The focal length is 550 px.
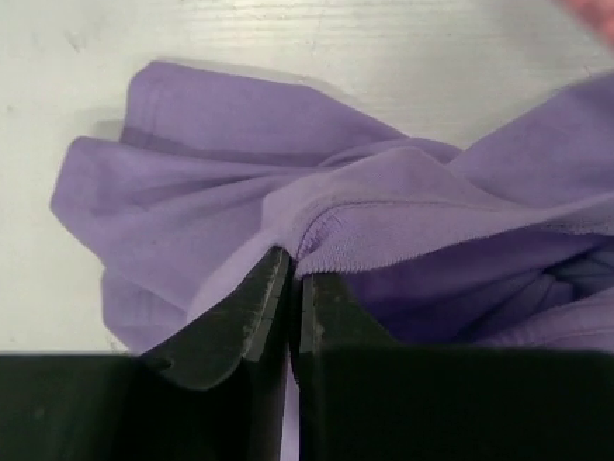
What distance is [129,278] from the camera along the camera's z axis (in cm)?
29.0

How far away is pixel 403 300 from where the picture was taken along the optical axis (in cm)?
20.7

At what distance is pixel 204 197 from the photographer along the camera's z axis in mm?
275

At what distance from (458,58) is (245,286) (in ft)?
0.621

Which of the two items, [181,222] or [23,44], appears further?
[23,44]

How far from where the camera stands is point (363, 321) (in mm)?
94

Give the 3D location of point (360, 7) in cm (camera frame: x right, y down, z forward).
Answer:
(2.6, -10.9, 26.1)

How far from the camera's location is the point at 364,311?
3.92 inches

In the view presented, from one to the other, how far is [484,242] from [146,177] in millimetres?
169

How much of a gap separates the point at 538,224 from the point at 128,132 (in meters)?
0.214

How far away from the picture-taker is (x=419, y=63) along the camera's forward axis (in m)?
0.260

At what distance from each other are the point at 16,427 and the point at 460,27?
260 millimetres

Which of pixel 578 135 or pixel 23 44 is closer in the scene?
pixel 578 135

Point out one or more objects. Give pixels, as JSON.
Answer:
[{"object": "shirt", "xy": [434, 224]}]

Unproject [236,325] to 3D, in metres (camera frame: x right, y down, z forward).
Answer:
(-0.012, 0.016, 0.094)

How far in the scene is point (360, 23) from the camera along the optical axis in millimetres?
263

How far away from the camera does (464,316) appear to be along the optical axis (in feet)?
0.720
